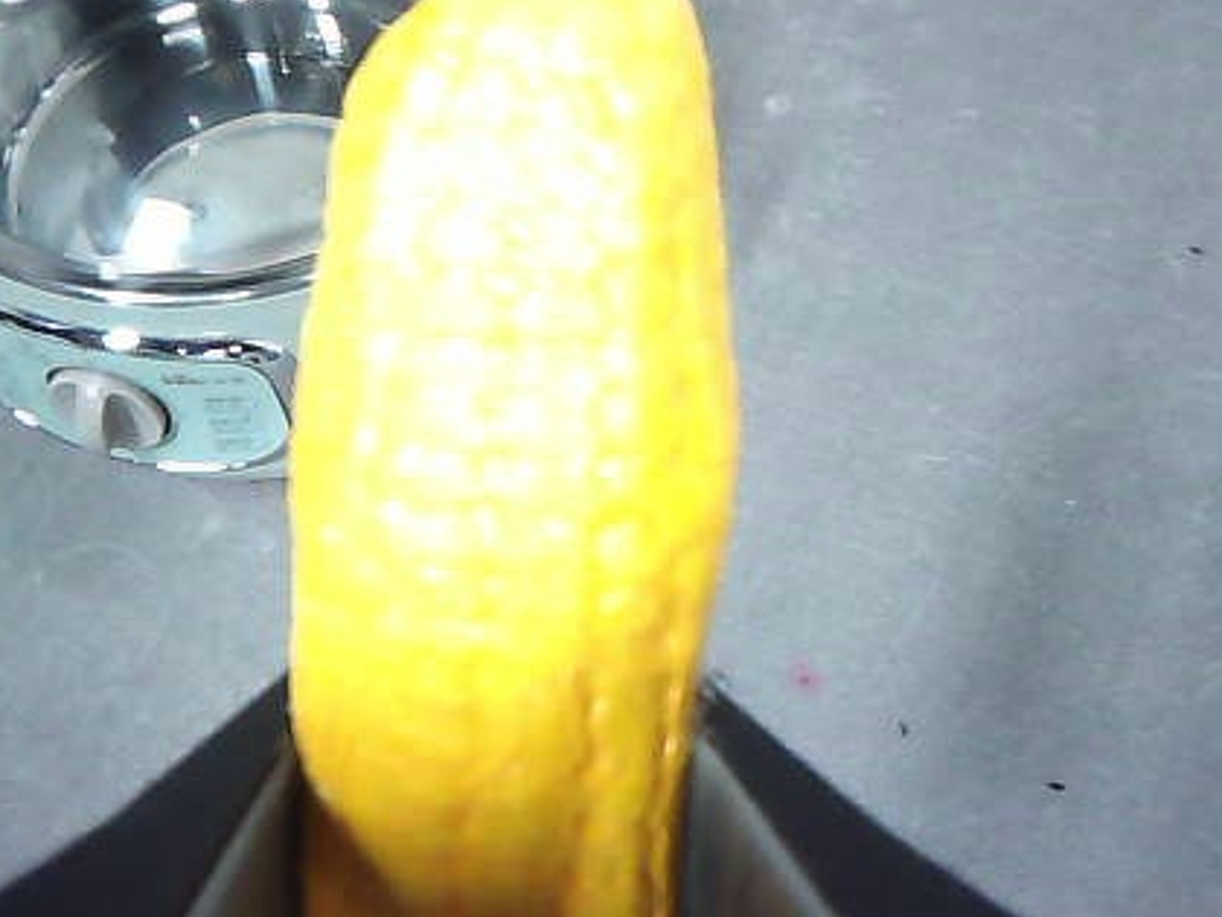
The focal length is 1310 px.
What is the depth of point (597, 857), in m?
0.103
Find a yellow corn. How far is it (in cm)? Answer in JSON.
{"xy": [510, 484], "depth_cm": 9.5}
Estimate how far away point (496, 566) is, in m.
0.095
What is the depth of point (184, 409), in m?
0.420
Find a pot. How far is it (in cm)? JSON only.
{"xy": [106, 385], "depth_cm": 41.0}
